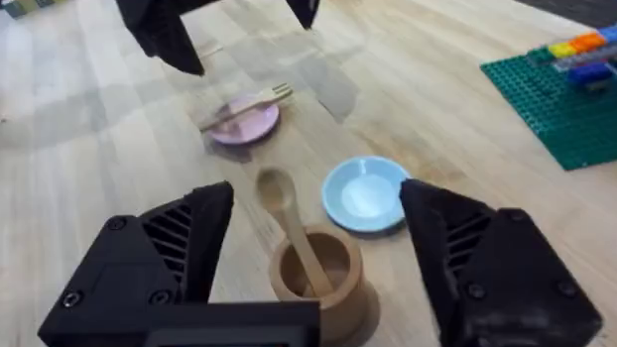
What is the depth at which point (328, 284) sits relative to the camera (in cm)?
23.7

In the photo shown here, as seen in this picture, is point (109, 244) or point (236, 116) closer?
point (109, 244)

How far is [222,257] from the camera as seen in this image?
0.306 meters

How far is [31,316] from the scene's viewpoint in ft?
0.992

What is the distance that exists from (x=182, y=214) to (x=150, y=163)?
0.895ft

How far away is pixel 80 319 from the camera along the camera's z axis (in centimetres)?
10.6

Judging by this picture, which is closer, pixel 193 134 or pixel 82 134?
pixel 193 134

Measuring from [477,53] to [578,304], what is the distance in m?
0.388

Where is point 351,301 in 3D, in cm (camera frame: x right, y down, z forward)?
(2.6, 7.7, 21.8)

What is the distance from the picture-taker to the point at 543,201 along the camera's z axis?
0.937ft

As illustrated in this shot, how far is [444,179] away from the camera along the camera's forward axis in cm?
31.6

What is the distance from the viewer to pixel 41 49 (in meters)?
0.658

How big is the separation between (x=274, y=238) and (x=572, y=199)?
241 mm

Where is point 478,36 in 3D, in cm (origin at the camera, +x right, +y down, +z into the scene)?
(21.2, -17.2, 44.6)

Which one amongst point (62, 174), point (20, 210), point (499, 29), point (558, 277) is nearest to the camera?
point (558, 277)

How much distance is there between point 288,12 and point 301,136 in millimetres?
295

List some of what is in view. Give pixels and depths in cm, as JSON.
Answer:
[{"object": "container", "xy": [342, 310], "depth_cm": 21.8}, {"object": "pink plate", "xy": [248, 125], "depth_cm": 40.4}, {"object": "spoon", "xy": [292, 222], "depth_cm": 23.1}]

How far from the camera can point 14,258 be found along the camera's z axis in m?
0.346
